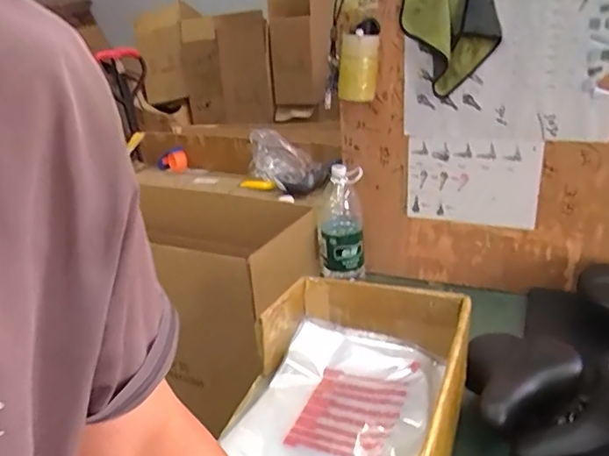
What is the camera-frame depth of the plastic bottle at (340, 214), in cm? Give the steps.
Opposite edges: (339, 163), (341, 278)
True span across the line of sight: about 27.3 cm
Span in pixels = sqrt((341 - 339)^2 + (278 - 163)^2) = 115 px
Focal length: about 540 px
Distance from the camera = focal length * true span / span in pixels = 540 * 27.3 / 115 = 128.2 cm
